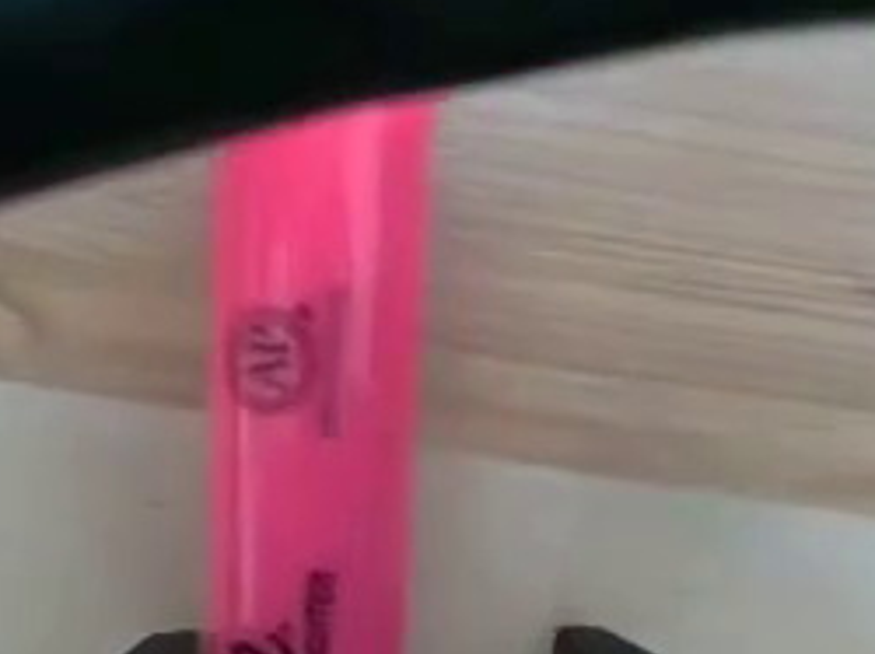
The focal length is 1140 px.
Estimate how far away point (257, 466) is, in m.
0.094
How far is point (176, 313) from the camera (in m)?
0.103
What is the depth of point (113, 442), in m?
0.105
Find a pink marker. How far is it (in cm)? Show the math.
Pixel: (327, 180)
Endpoints: (216, 599), (404, 609)
Apparent size = sqrt((404 - 216)^2 + (609 - 599)^2) = 188 px
Actual size: about 1.6 cm
Depth = focal length * actual size / apparent size = 1140 * 1.6 / 188 = 9.7 cm
